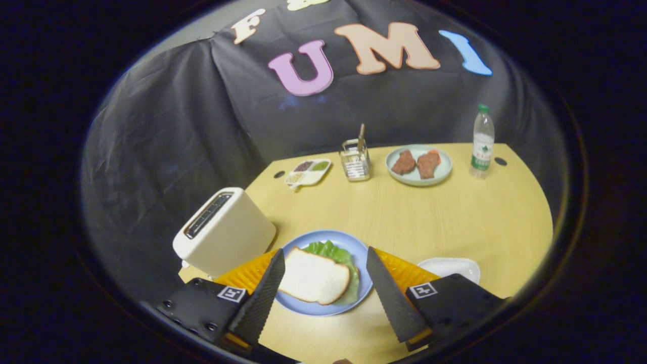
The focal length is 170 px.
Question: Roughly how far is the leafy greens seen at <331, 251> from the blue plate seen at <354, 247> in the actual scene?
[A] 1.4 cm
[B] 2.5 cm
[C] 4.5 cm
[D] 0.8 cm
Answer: C

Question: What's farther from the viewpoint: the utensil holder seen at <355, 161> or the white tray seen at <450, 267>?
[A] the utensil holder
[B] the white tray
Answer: A

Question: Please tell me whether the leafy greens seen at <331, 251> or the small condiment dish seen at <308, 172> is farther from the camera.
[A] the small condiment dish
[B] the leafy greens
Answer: A

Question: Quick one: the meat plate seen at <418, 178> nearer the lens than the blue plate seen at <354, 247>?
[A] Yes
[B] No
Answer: B

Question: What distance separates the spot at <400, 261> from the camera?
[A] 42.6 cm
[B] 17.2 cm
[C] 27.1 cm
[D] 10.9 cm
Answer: D

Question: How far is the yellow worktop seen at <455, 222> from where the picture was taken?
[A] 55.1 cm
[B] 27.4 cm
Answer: B

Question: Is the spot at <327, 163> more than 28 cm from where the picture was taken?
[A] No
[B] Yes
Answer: B

